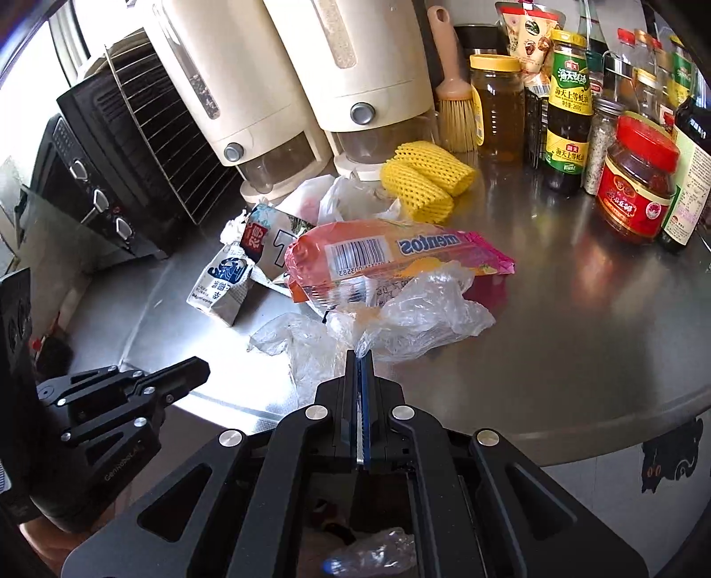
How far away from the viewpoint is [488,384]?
14.9 cm

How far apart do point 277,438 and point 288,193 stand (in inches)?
14.02

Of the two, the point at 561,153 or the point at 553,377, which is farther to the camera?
the point at 561,153

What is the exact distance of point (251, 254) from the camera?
0.200m

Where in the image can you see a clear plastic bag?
(413, 316)

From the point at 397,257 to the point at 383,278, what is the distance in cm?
1.5

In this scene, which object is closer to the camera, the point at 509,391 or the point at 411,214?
the point at 509,391

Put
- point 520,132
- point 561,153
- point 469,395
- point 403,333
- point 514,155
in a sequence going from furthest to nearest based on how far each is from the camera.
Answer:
point 514,155, point 520,132, point 561,153, point 469,395, point 403,333

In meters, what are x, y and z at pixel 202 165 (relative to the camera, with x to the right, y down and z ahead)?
(-0.268, -0.224, 0.391)

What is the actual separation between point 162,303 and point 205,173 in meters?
0.248

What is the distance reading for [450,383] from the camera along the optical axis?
158 mm

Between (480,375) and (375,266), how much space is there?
9.7 centimetres

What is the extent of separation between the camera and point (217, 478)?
4.9 cm

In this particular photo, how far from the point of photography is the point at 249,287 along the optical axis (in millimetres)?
246

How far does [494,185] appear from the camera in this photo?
0.849ft

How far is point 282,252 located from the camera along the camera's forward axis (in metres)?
0.211

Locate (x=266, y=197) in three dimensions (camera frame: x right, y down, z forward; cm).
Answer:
(-12.7, -13.7, 36.2)

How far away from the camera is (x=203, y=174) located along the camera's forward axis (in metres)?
0.400
